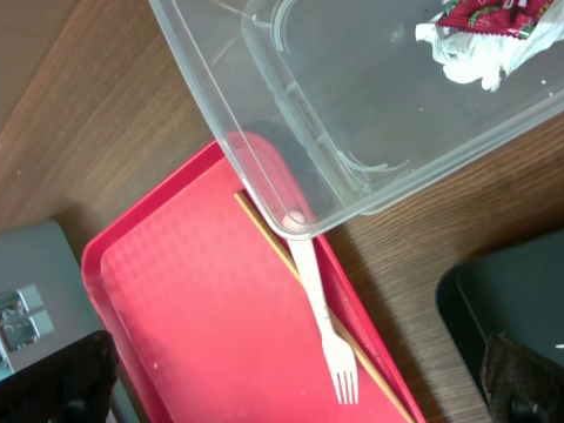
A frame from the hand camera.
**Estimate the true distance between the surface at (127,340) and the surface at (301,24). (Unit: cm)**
38.1 cm

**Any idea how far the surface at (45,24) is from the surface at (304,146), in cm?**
34.3 cm

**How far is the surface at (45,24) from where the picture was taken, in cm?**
42.5 cm

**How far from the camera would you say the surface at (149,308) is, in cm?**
42.0 cm

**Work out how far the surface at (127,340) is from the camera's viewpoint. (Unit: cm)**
44.4 cm

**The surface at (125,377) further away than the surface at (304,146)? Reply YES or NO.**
YES

